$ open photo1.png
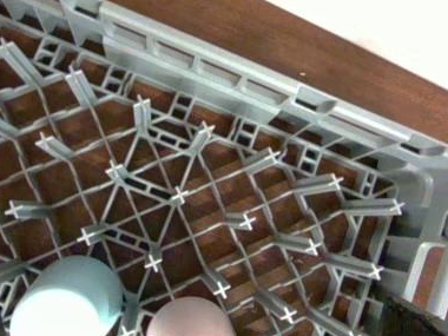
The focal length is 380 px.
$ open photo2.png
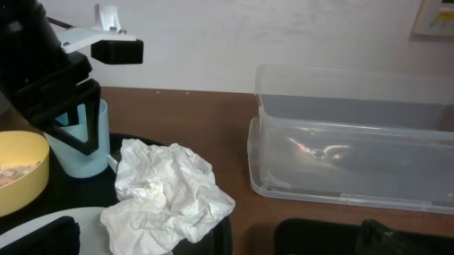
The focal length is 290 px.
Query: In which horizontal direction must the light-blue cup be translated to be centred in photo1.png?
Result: Right.
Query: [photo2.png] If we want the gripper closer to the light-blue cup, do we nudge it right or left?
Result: Left.
